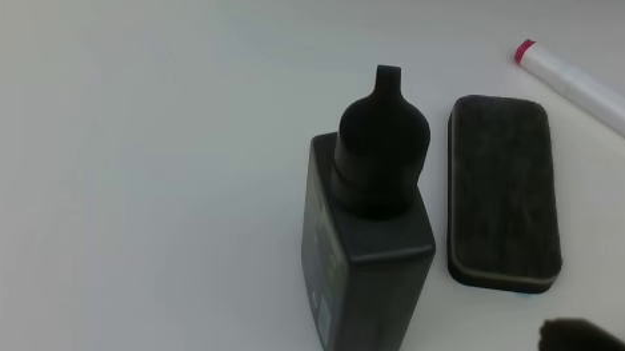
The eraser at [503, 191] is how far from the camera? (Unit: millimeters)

408 millimeters

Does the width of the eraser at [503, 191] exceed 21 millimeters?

yes

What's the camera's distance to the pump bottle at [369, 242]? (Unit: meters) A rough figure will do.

0.30 meters

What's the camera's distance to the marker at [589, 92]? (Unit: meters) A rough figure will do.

0.46 meters

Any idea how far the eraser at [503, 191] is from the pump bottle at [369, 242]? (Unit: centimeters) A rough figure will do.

14 centimeters

